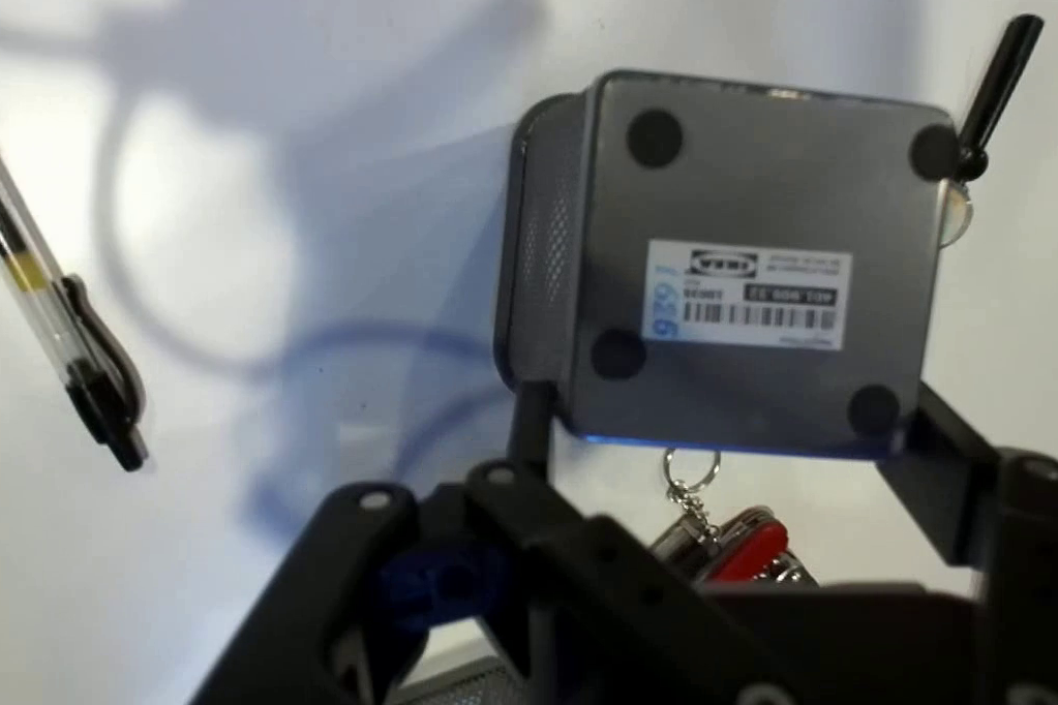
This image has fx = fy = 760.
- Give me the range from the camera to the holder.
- approx. 13.5 centimeters
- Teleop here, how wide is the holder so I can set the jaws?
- approx. 6.7 centimeters
